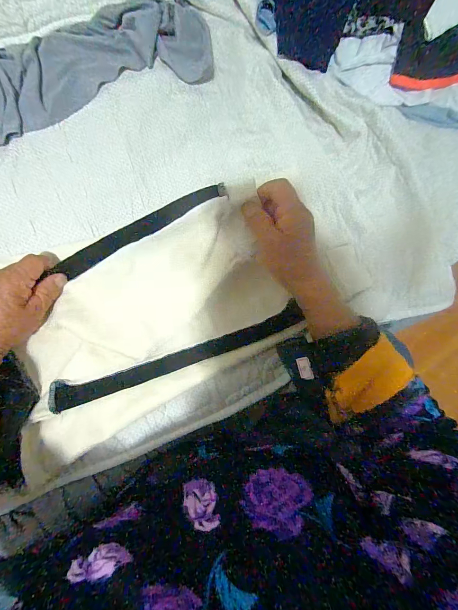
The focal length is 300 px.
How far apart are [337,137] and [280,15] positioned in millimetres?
227

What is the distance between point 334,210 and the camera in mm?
413

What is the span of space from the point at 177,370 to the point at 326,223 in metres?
0.282

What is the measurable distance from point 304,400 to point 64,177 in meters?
0.394

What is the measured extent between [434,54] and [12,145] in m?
0.585

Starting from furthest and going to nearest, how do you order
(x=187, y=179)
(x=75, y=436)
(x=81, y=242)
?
(x=187, y=179) > (x=81, y=242) > (x=75, y=436)

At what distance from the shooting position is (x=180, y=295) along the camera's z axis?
35.0 centimetres

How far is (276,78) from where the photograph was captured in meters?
0.434

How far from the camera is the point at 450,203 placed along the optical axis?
43.7 cm

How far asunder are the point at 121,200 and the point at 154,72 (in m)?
0.181

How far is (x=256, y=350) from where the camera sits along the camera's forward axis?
0.378m

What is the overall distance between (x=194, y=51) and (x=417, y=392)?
1.631 feet

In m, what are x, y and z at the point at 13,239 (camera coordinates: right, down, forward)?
(-0.262, -0.080, 0.354)

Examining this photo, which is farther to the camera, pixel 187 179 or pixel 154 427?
pixel 187 179

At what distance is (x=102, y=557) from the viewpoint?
0.216m

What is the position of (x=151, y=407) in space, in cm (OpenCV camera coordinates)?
(-9.4, 12.3, 35.6)

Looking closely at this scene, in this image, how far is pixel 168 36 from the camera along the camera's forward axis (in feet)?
1.263

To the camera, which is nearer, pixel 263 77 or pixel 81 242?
pixel 81 242

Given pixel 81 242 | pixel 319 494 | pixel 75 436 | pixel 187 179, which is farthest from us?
pixel 187 179

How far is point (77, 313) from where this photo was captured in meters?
0.345

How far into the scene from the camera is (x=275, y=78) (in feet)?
1.426

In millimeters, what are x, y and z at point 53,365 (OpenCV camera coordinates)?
(-204, 70, 341)

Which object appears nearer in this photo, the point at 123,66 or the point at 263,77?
the point at 123,66
